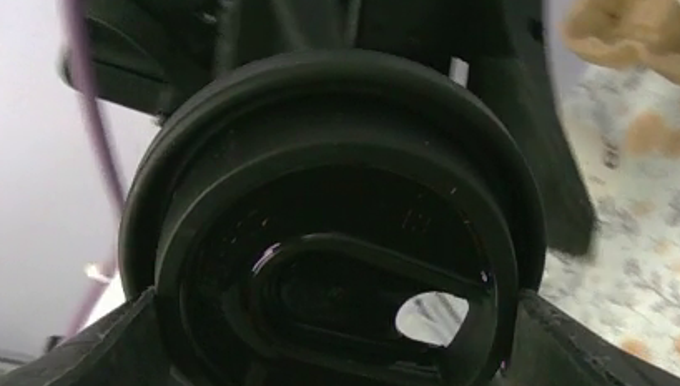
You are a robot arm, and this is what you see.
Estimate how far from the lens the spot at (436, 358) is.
About 14.9 centimeters

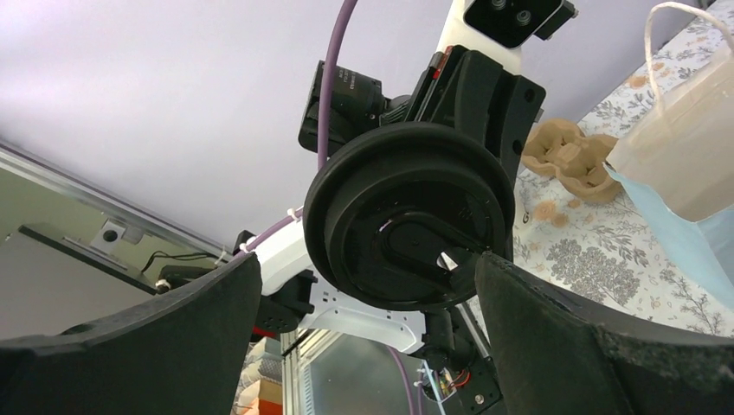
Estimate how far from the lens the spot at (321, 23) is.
About 60.9 centimeters

